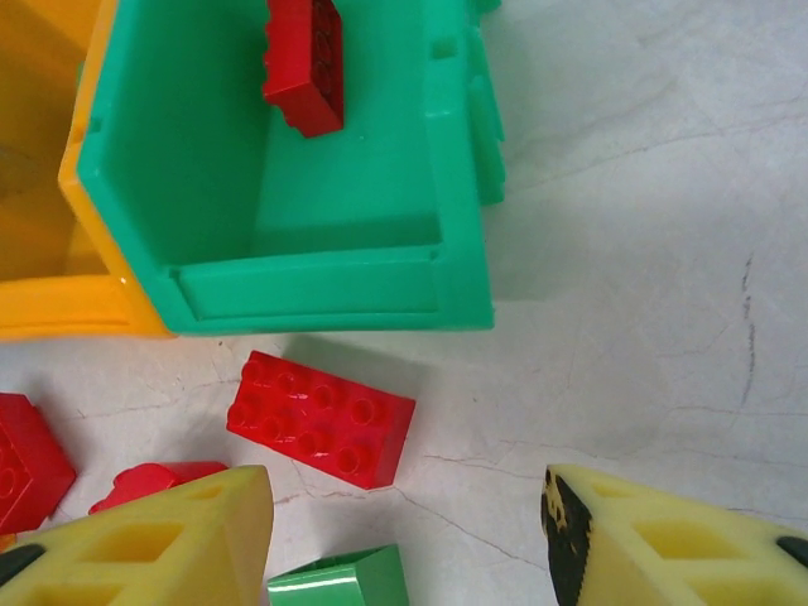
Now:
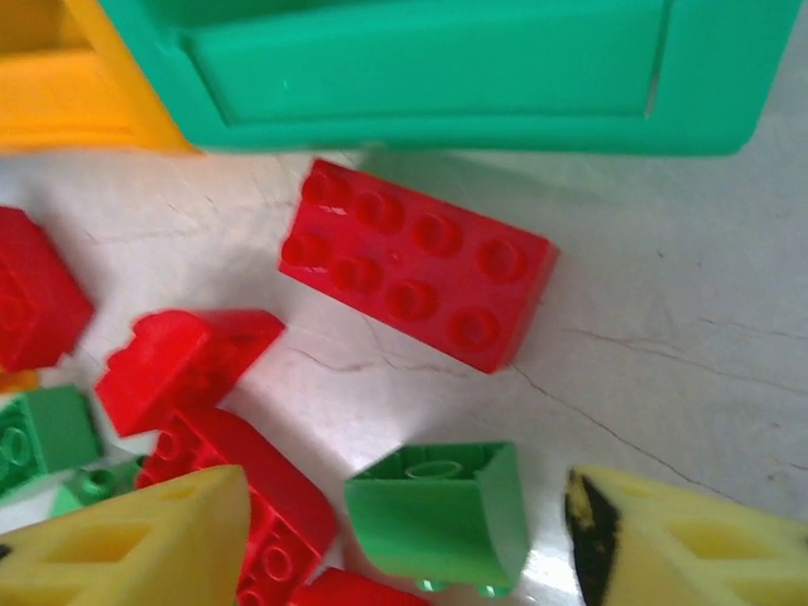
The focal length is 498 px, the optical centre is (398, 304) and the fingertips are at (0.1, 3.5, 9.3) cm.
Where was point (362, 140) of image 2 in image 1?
[284, 327]
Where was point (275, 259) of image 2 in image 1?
[225, 421]
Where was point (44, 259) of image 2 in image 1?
[39, 434]
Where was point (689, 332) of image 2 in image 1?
[497, 450]
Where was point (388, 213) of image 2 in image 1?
[299, 385]
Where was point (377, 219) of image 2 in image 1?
[292, 389]
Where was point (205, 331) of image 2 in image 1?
[173, 478]
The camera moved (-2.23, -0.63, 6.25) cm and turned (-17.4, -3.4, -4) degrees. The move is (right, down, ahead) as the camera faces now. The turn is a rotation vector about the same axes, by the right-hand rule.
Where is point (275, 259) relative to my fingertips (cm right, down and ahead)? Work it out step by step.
Match in image 1: (225, 421)
Lens distortion: small
With the camera's turn undone = (225, 421) rotated by (17.4, 3.4, 4) degrees = (259, 256)
Shift in x = 259 - 275 = -16 px
Pixels from centre = 259 - 398 = -139 px
Depth = (focal length * move right - pixels from centre * move ahead) / shift = (498 * (-2.23) - (-139) * 6.25) / (-16) = (-1110.54 - (-868.75)) / (-16) = -241.79 / (-16) = 15.1 cm
Right of the camera = (x - centre x) * depth / focal length = (275 - 398) * 15.1 / 498 = -3.7 cm
Down from the camera = (y - centre y) * depth / focal length = (259 - 304) * 15.1 / 498 = -1.4 cm
Offset = (right, down, depth) - fingertips = (-3.7, -1.4, 15.1) - (0.1, 3.5, 9.3) = (-3.8, -4.9, 5.8) cm
Is that point where the fingertips would close? no
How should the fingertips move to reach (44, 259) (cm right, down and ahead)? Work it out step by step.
Match in image 1: (39, 434)
Lens distortion: small
With the camera's turn undone = (39, 434) rotated by (17.4, 3.4, 4) degrees = (87, 255)
Shift in x = 87 - 44 = 43 px
Pixels from centre = 87 - 398 = -311 px
Depth = (focal length * move right - pixels from centre * move ahead) / shift = (498 * (-2.23) - (-311) * 6.25) / 43 = (-1110.54 - (-1943.75)) / 43 = 833.21 / 43 = 19.4 cm
Right of the camera ≈ -14.0 cm
Down from the camera ≈ -1.8 cm
Offset = (right, down, depth) - fingertips = (-14.0, -1.8, 19.4) - (0.1, 3.5, 9.3) = (-14.1, -5.3, 10.1) cm
Is that point where the fingertips would close? no
